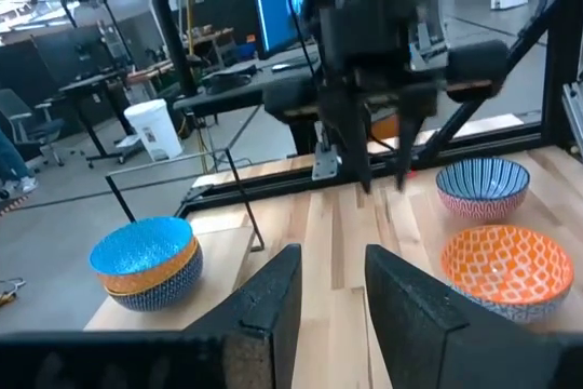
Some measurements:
To move the light blue bowl located at <143, 247> toward the middle of the image, do I slide it left or right?
A. right B. left
A.
If the robot grabbed at the view's centre and missed the yellow-rimmed bowl located at <148, 279>, which way should the next attempt move, right or left?
A. left B. right
A.
Ignoring the half of the frame that the part of the light blue bowl located at <143, 247> is in, which half remains to look at, right or left?
A. left B. right
B.
